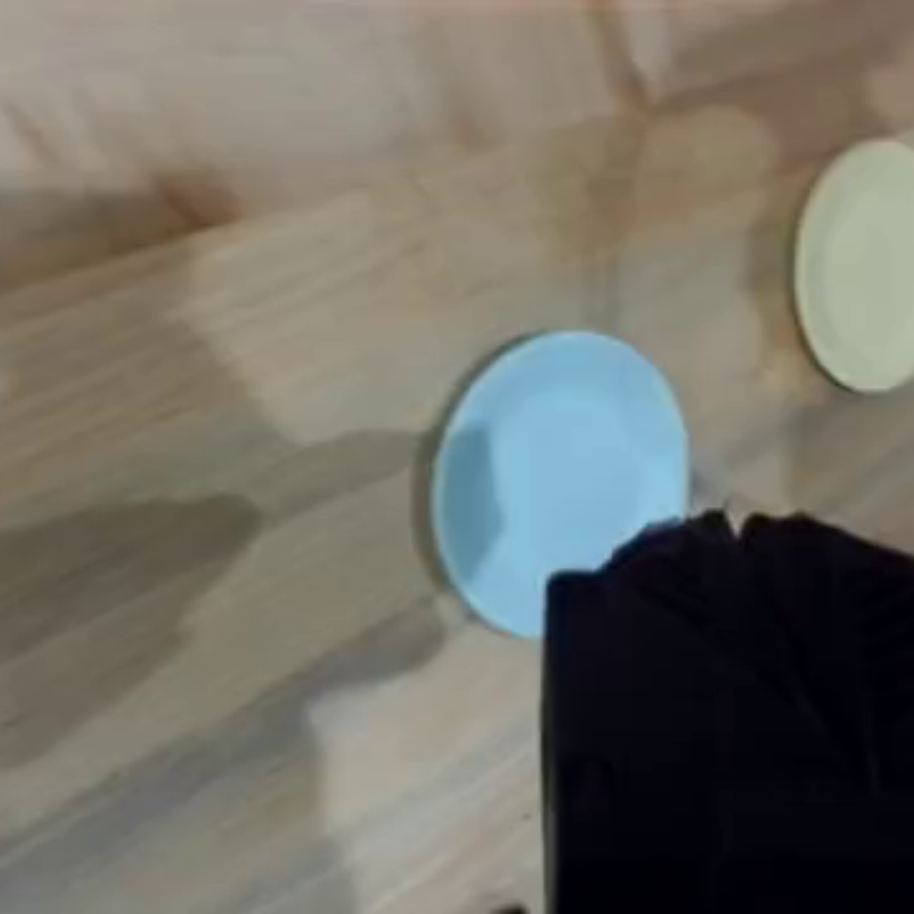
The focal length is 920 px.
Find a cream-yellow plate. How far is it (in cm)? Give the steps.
Location: (877, 257)
Opposite edges: (863, 145), (887, 390)
Size in the image = sqrt((887 - 863)**2 + (390 - 145)**2) = 246 px
True size ~ 11.2 cm
Depth = focal length * true size / size in the image = 920 * 11.2 / 246 = 41.9 cm
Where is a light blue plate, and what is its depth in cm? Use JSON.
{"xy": [562, 460], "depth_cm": 34.2}
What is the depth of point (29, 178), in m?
0.243
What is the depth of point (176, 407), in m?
0.269
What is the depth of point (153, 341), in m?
0.264
